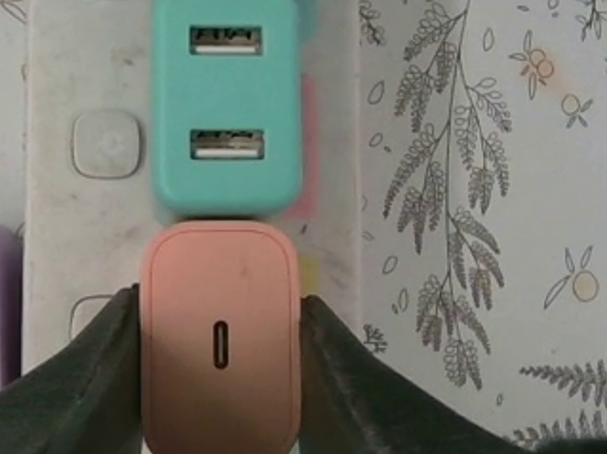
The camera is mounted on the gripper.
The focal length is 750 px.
The surface at (67, 158) — depth? Don't use digits.

sixteen centimetres

I need to know which is nearer the camera, the surface at (480, 38) or the surface at (343, 245).

the surface at (343, 245)

the depth at the surface at (212, 430)? Don't use digits.

thirteen centimetres

